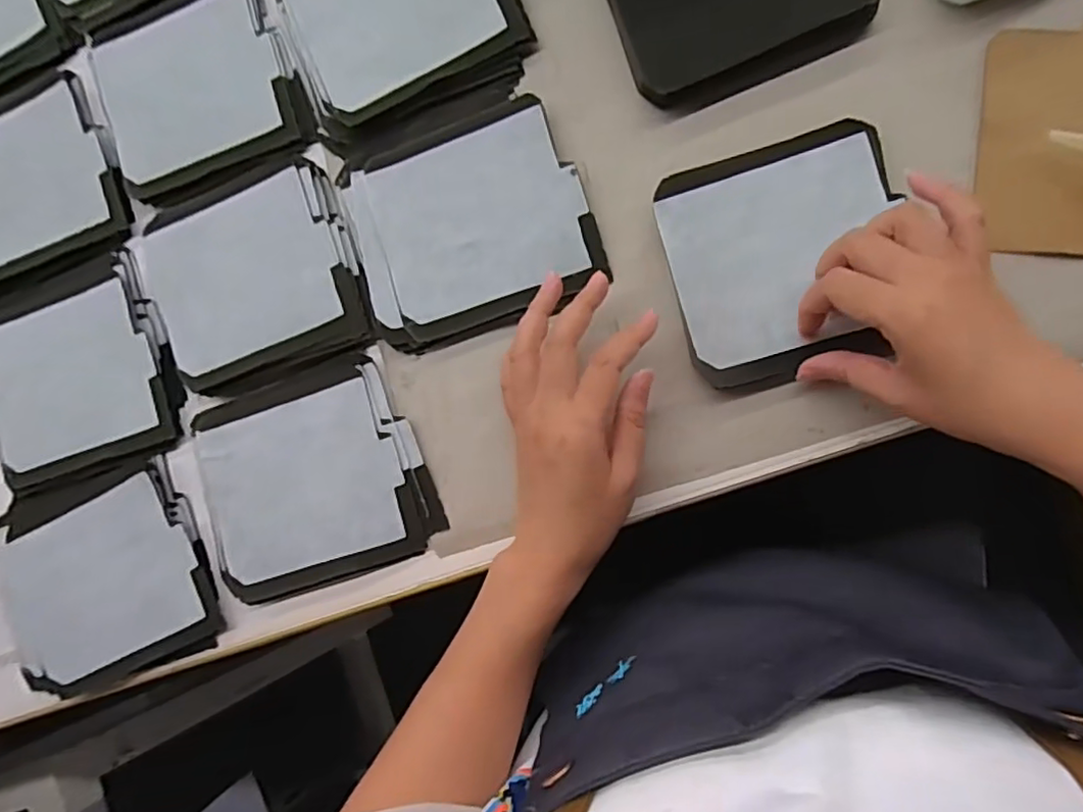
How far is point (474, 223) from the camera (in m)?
0.40
